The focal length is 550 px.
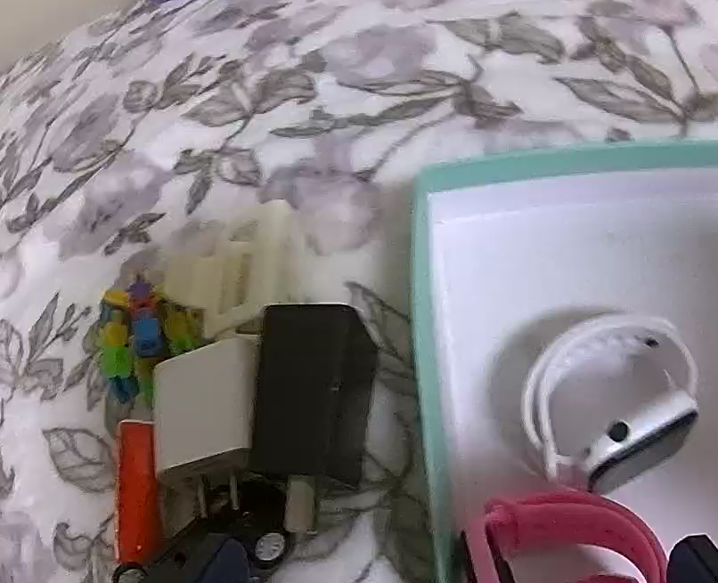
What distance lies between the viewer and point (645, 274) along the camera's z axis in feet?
0.587

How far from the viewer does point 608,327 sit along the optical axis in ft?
0.509

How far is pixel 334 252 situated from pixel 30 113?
35.6 cm

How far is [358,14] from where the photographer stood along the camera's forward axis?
0.311 meters

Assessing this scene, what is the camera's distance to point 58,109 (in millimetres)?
374

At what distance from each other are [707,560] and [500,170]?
0.483ft

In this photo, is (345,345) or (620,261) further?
(620,261)

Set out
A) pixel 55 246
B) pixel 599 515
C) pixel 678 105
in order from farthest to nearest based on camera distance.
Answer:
1. pixel 55 246
2. pixel 678 105
3. pixel 599 515

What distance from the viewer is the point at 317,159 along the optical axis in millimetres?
248

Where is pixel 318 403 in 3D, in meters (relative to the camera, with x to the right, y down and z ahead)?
(-0.012, 0.031, 0.150)

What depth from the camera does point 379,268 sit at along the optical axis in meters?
0.212

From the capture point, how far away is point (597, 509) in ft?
0.416

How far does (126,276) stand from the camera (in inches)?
9.90

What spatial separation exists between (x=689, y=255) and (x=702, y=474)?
0.084 meters

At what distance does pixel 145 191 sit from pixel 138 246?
37 mm

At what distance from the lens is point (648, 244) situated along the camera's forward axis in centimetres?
18.5

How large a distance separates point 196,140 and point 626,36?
0.236m

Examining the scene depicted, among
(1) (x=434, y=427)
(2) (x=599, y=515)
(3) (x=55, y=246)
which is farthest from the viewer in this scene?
(3) (x=55, y=246)

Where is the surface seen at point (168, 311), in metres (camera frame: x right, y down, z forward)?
(-0.072, 0.005, 0.197)

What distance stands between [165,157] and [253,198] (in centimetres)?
7.4

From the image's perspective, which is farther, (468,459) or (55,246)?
(55,246)

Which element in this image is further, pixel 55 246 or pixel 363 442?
pixel 55 246

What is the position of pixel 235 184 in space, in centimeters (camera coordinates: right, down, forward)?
(-6.0, -5.3, 25.8)
